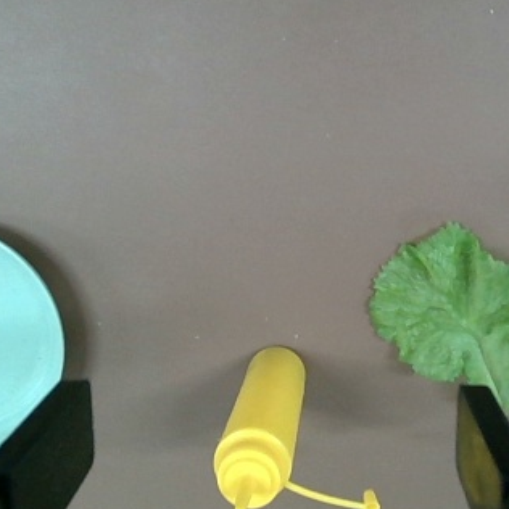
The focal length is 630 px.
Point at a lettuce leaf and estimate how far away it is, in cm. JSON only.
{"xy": [451, 305], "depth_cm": 48.9}
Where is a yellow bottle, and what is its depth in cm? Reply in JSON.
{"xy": [255, 451], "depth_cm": 36.5}
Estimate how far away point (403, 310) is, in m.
0.493
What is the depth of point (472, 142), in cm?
48.4
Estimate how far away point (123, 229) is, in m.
0.502
